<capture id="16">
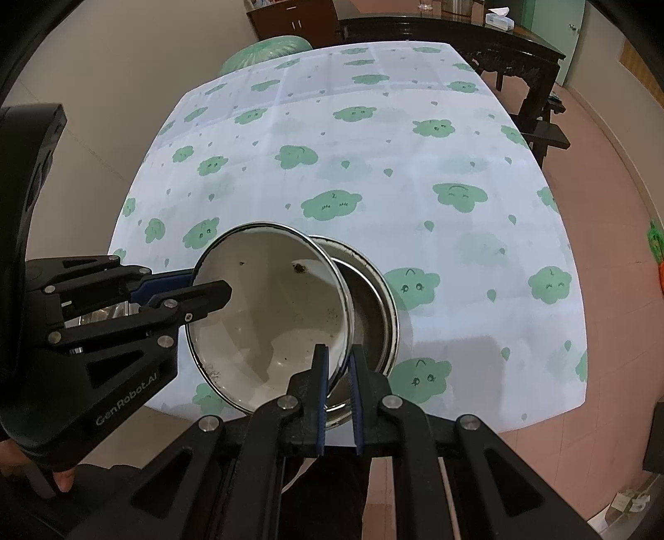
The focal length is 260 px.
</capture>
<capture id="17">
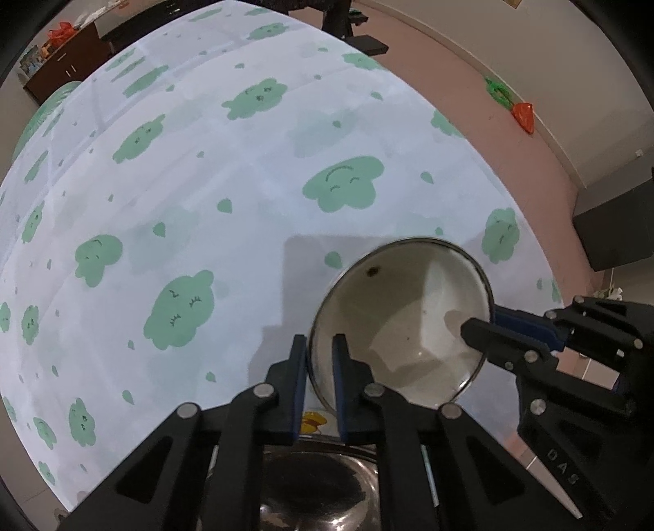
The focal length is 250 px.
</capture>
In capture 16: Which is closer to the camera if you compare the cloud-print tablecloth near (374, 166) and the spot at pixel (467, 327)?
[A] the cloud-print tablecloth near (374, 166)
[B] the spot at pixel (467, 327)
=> [B] the spot at pixel (467, 327)
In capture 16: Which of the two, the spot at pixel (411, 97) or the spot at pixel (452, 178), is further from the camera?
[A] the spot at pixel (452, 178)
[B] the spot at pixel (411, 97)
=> [B] the spot at pixel (411, 97)
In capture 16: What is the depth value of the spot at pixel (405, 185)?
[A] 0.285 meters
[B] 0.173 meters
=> [A] 0.285 meters
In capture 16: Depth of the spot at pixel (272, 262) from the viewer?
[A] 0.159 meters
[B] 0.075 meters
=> [A] 0.159 meters
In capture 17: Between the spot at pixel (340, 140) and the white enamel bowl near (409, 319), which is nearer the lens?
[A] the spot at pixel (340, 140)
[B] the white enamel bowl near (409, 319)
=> [B] the white enamel bowl near (409, 319)
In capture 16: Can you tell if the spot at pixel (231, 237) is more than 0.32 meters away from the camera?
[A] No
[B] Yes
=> [A] No
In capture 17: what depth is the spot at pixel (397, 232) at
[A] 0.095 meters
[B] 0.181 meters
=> [B] 0.181 meters
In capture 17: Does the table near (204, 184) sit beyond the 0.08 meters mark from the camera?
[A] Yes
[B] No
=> [A] Yes
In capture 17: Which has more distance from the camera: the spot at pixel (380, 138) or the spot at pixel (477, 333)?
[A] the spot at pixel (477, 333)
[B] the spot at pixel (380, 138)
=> [B] the spot at pixel (380, 138)
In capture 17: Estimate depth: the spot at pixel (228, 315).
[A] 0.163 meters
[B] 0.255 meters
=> [A] 0.163 meters
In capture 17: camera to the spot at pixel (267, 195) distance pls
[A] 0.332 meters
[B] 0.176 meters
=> [B] 0.176 meters
